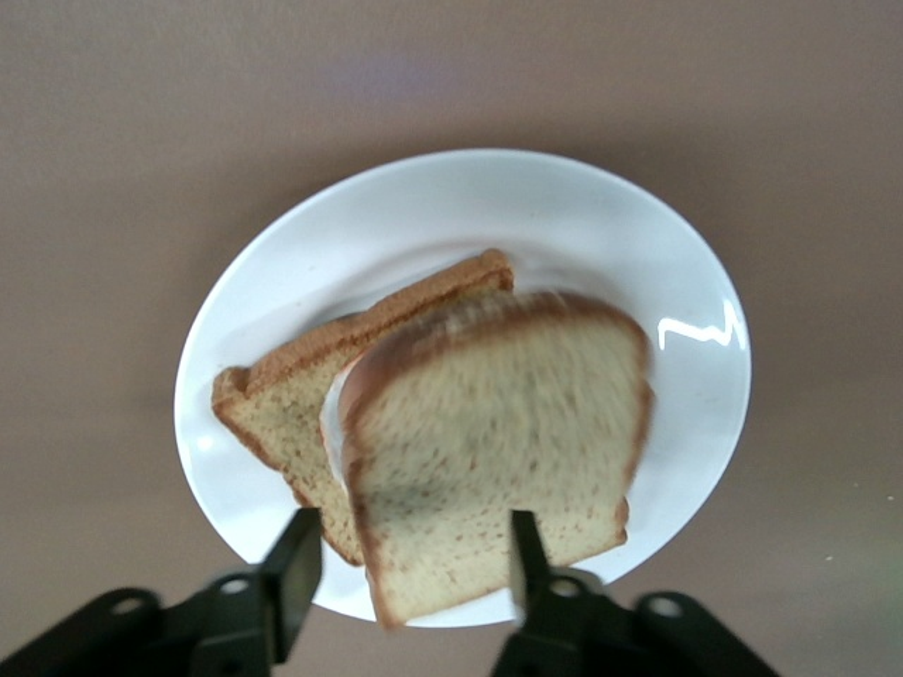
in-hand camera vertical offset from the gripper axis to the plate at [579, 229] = up: 9 centimetres
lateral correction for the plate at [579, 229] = right: 5 centimetres
